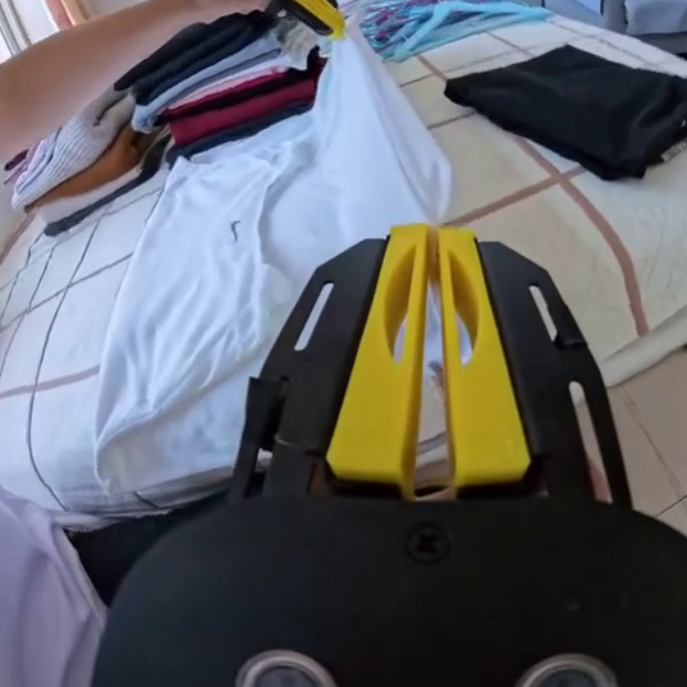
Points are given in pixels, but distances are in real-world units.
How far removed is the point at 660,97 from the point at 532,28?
580 mm

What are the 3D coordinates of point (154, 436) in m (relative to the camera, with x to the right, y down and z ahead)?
(-0.208, 0.105, 0.370)

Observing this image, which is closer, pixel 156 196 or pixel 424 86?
pixel 424 86

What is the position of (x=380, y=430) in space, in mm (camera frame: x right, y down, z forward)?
(7, 17, 71)

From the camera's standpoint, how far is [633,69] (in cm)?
28.5

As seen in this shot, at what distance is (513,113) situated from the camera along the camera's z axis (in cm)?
35.7

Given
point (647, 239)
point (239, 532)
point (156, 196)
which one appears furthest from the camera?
point (156, 196)

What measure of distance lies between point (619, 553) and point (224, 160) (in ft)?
2.306

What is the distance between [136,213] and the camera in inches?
25.81

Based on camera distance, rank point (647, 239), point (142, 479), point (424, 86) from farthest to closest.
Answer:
point (424, 86)
point (142, 479)
point (647, 239)

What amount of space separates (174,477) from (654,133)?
0.647m

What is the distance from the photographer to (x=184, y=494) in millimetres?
413

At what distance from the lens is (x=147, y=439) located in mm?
372

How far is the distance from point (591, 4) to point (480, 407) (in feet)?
7.257

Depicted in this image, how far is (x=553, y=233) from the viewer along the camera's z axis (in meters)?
0.293

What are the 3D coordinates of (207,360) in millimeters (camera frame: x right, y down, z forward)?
(-135, 19, 354)

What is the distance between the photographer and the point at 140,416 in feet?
1.185

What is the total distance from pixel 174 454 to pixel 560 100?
0.616 m

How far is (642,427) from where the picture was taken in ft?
2.231

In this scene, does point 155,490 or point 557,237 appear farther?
point 155,490

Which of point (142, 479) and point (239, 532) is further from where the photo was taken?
point (142, 479)

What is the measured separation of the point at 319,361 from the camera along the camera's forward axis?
0.082 m

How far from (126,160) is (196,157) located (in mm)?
192
